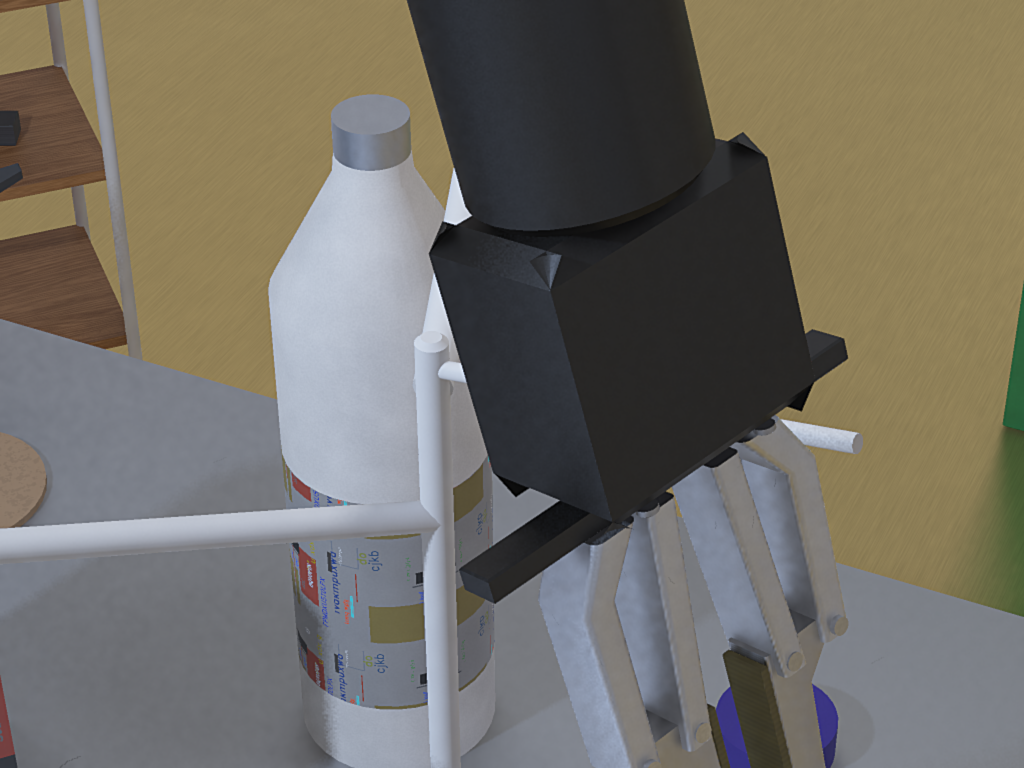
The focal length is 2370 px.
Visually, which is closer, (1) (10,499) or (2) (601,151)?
(2) (601,151)

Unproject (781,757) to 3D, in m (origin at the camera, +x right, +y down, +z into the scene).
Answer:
(0.060, 0.084, 0.531)

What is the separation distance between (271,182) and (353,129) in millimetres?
2357

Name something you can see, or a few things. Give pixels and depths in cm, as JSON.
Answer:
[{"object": "bottle", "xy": [369, 450], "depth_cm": 93.9}]

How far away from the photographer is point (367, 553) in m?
0.97

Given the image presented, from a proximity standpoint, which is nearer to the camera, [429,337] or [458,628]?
[429,337]

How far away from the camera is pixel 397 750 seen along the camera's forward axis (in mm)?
1040

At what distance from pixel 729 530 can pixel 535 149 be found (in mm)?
108

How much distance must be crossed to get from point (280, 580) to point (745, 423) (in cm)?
69.7

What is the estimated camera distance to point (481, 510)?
990 millimetres

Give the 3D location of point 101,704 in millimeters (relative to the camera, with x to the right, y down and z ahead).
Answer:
(-188, 147, 1085)

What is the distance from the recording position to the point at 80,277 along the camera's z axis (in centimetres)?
236.0

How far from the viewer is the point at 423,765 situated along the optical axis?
3.439ft

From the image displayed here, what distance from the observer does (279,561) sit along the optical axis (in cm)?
116.4

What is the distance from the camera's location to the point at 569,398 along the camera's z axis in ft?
1.48

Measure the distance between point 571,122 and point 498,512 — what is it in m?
0.77

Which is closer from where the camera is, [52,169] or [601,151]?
[601,151]

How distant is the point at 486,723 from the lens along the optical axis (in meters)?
1.07
